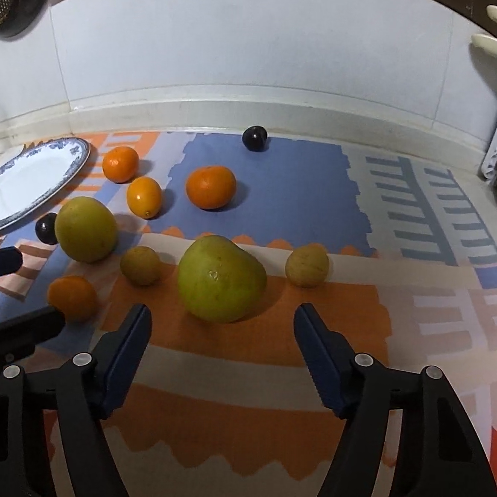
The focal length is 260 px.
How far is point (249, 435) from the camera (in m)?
0.103
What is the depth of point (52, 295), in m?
0.136
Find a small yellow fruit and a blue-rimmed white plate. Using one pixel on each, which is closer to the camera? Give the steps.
Small yellow fruit: pixel (141, 266), depth ≈ 15.9 cm
Blue-rimmed white plate: pixel (42, 170), depth ≈ 29.7 cm
Compare the depths: 15.9 < 29.7
Closer to the camera: small yellow fruit
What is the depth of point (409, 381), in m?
0.061
